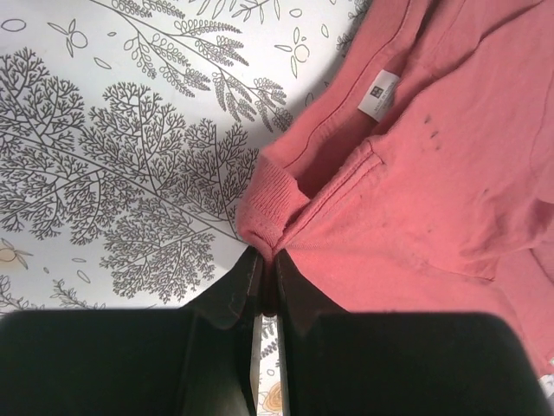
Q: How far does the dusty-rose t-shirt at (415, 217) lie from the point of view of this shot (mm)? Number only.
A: 243
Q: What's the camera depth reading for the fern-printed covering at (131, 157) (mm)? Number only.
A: 153
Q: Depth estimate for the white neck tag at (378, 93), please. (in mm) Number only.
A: 190
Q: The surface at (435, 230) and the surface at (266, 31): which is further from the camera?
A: surface at (435, 230)
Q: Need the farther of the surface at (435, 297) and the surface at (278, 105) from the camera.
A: surface at (435, 297)
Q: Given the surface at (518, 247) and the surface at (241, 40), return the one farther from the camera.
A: surface at (518, 247)
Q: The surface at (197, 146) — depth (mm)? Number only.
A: 164
